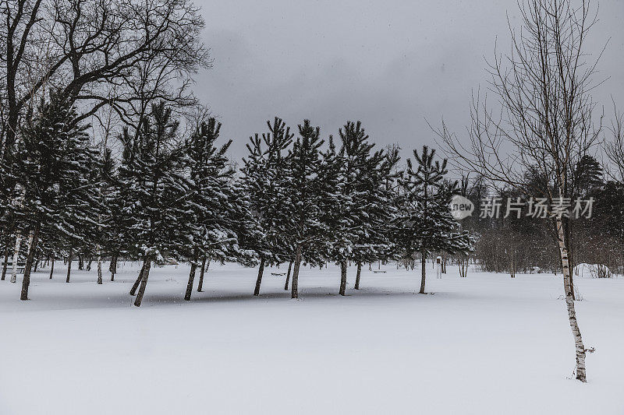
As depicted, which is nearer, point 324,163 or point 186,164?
point 186,164

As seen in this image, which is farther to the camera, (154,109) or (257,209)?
(257,209)

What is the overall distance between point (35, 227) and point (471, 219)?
55978 mm

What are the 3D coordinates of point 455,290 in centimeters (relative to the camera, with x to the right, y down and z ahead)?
(1006, 584, 2491)

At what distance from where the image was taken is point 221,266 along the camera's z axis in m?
55.4

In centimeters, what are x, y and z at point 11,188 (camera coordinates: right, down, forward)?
(-1265, -79, 1498)

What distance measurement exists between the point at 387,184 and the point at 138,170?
15.4m

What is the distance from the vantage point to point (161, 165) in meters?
15.3

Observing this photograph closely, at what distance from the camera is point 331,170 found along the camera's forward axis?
19.9 m

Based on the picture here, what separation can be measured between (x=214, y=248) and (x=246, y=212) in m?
3.15

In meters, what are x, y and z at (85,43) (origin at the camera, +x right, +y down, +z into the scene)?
(-10.19, -7.36, 16.02)

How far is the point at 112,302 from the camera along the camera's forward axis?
53.2 ft

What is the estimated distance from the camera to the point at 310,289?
25.5m

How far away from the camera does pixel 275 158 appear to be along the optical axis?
21.3 m

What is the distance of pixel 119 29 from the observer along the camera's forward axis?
16.3m

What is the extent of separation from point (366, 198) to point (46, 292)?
721 inches

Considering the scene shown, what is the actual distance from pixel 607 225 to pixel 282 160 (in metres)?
39.4

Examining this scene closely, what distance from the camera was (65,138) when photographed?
1558 cm

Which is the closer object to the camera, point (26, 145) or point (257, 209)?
point (26, 145)

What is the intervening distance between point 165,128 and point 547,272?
48507 mm

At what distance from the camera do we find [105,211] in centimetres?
1664
